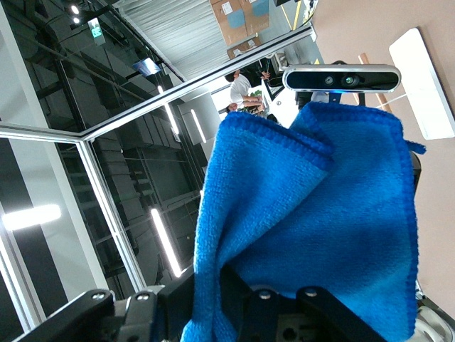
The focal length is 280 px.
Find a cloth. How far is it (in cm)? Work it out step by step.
Position in the image: (307, 206)
Edge pixels: (197, 222), (415, 222)
Apparent size = 415 - 197 = 218 px
True size: about 12.3 cm
Depth = focal length * true size / apparent size = 280 * 12.3 / 218 = 15.8 cm
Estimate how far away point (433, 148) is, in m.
0.657
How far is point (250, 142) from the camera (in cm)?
14.5
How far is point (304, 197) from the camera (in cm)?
14.7
